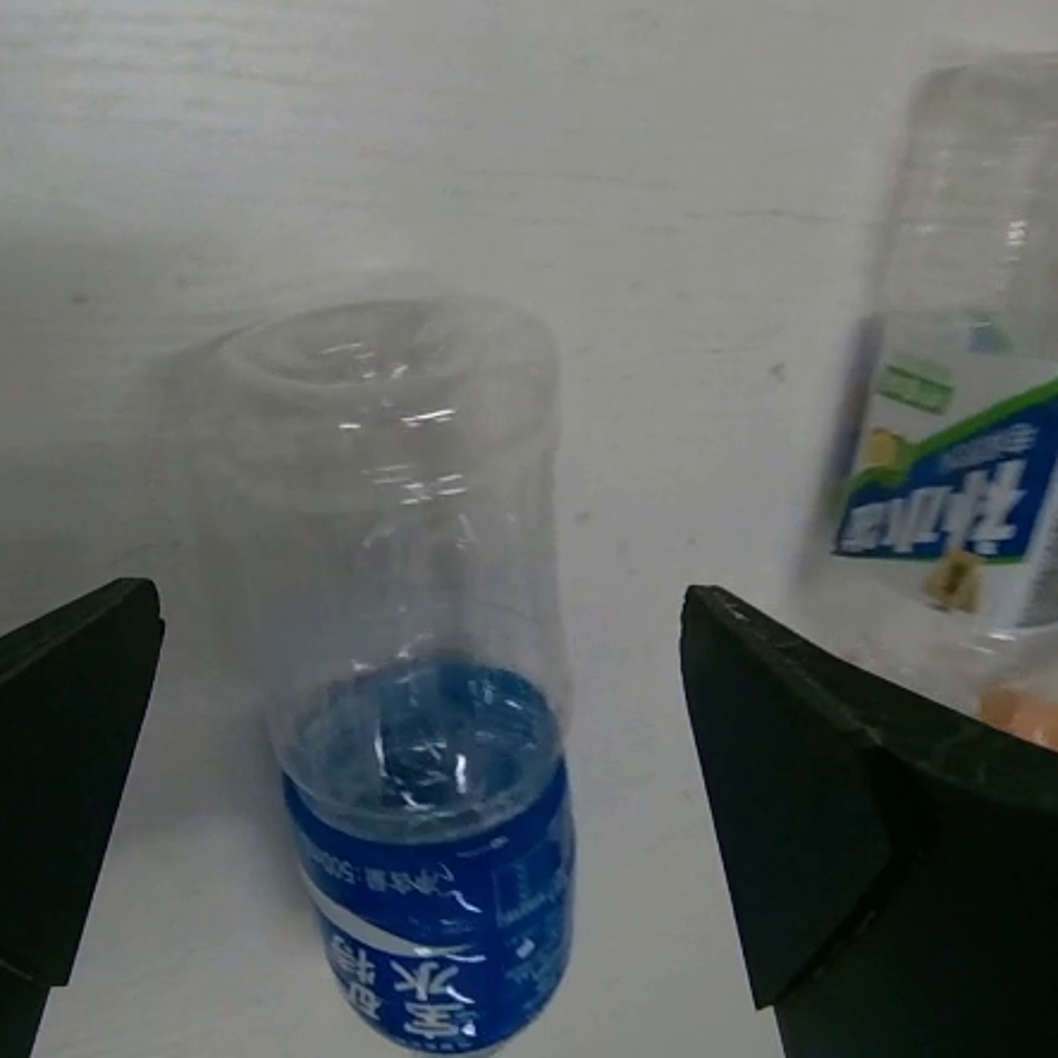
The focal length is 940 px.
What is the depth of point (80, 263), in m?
0.171
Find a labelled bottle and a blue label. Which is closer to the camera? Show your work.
Labelled bottle: pixel (378, 447), depth ≈ 21.2 cm
Blue label: pixel (447, 937), depth ≈ 19.0 cm
Comparison: 19.0 < 21.2
Closer: blue label
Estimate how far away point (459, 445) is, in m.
0.221
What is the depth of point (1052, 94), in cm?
26.6
